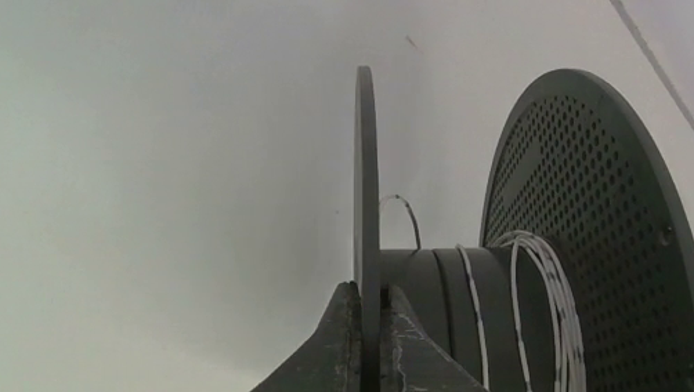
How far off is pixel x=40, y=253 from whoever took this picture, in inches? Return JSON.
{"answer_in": 9.3}
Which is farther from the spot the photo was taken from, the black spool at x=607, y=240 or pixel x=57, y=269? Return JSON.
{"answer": "pixel x=57, y=269"}
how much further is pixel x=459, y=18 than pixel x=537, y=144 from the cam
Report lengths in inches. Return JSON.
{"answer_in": 8.2}
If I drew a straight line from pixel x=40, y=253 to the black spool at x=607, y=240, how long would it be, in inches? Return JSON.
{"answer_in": 8.1}
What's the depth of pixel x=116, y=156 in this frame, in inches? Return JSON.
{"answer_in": 10.0}
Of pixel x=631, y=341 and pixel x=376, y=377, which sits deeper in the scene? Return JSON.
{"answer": "pixel x=631, y=341"}
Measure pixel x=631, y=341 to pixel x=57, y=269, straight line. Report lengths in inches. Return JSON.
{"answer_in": 8.3}
